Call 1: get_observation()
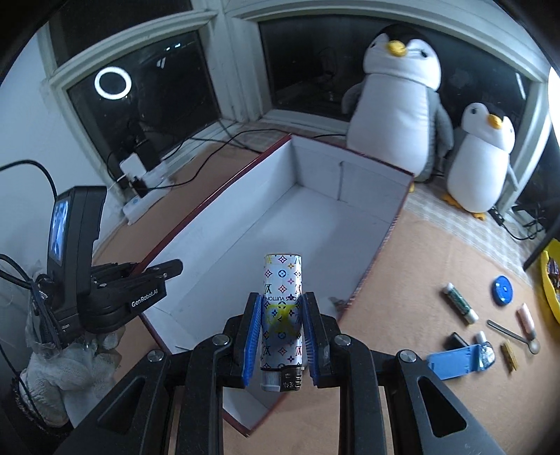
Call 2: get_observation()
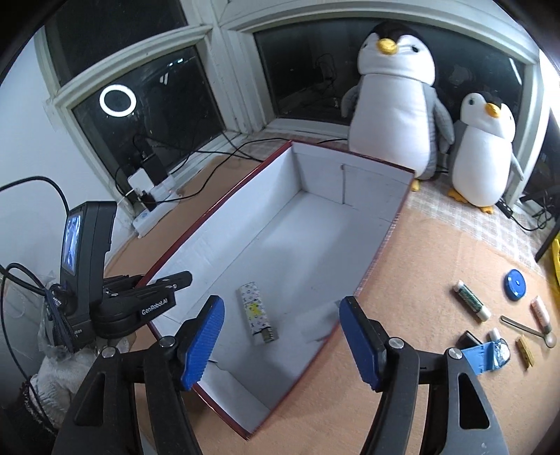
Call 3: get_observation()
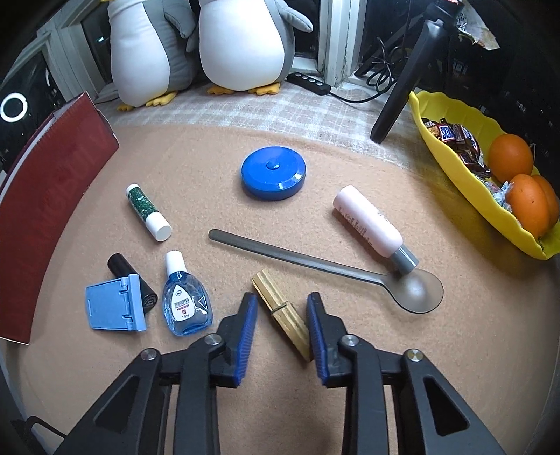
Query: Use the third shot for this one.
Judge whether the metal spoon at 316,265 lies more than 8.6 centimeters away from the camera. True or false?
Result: True.
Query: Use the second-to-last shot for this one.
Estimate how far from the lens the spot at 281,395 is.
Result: Roughly 19.2 centimeters from the viewpoint.
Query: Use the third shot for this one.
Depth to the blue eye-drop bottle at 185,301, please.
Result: That's 11.3 centimeters.
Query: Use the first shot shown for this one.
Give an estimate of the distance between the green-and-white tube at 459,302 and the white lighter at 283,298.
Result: Close to 25.3 centimeters.
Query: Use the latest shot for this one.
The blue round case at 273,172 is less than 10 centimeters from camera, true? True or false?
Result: False.
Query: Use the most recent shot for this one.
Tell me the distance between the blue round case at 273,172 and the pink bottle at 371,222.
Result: Estimated: 7.8 centimeters.
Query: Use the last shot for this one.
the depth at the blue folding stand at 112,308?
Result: That's 11.3 centimeters.
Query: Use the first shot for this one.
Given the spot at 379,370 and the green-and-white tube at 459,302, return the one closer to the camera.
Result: The spot at 379,370 sits closer.
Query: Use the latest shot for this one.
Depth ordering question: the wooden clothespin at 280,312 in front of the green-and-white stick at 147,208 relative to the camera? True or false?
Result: True.
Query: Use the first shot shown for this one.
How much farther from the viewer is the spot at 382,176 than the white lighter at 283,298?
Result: Around 13.2 centimeters, I think.
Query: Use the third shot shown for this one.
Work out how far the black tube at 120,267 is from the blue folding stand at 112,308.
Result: Just about 3.1 centimeters.
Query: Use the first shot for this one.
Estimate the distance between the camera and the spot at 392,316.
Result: It's 22.7 centimeters away.
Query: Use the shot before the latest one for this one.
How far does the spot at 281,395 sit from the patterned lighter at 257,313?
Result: Estimated: 10.1 centimeters.
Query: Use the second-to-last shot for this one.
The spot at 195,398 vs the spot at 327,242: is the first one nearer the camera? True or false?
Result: True.
